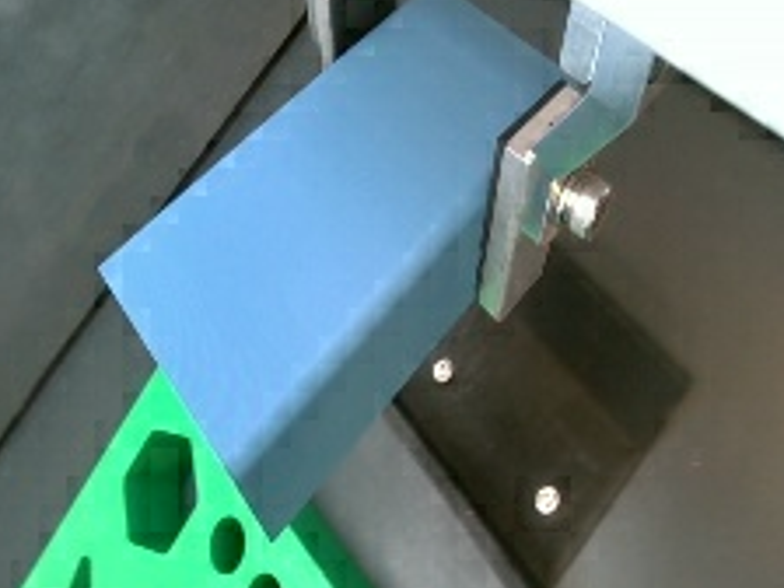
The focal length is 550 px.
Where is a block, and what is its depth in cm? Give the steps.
Position in the image: (306, 278)
Endpoints: (185, 403), (534, 54)
Size in the image = √((534 − 185)² + (403 − 54)²) = 494 px
Real size ≈ 11.0 cm
Distance from the camera = focal length × real size / size in the image = 550 × 11.0 / 494 = 12.2 cm
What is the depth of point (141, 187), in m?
0.403
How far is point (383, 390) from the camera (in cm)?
13.0
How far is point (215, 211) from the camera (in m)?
0.125
